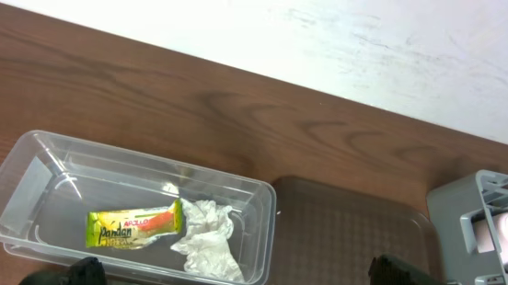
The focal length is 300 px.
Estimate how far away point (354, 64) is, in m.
0.561
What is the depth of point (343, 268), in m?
0.463
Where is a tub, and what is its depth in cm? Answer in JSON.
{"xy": [9, 188], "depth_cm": 34.6}
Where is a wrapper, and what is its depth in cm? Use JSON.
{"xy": [134, 228], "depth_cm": 41.8}
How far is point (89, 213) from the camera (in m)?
0.403
